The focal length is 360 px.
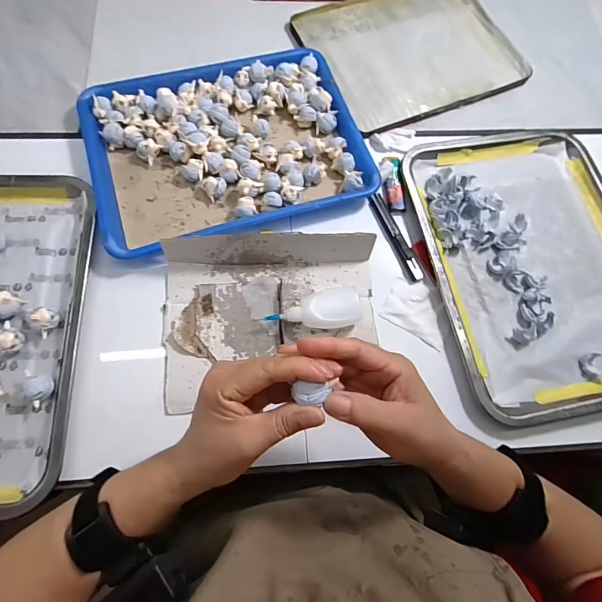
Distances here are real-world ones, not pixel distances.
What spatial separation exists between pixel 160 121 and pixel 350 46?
30.4 centimetres

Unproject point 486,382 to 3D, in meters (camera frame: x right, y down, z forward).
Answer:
(0.199, 0.087, 0.403)

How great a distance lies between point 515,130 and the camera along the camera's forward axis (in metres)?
0.487

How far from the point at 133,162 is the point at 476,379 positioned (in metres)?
0.472

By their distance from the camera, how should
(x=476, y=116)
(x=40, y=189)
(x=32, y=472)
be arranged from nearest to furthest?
(x=32, y=472), (x=40, y=189), (x=476, y=116)

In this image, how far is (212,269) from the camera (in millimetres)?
409

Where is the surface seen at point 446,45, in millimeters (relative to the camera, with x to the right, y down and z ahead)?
(216, -380, 530)

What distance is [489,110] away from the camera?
50.4 cm

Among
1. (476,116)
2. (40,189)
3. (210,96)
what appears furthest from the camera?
(476,116)

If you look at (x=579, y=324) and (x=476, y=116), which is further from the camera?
(x=476, y=116)

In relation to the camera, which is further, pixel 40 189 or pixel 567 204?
pixel 567 204

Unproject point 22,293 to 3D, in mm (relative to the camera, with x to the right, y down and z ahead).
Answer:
(-301, -8, 376)

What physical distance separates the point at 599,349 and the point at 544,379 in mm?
71

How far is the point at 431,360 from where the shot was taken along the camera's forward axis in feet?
1.365

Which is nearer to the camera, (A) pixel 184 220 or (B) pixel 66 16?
(A) pixel 184 220

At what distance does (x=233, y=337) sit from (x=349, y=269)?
0.158 meters

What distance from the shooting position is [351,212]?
459mm

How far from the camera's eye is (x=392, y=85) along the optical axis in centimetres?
50.8

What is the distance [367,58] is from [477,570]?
1.952 ft

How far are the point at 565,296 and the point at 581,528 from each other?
0.237m

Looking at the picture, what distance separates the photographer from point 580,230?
455 millimetres

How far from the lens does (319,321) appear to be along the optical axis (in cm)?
38.4

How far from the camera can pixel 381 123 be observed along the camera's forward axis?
1.585 ft
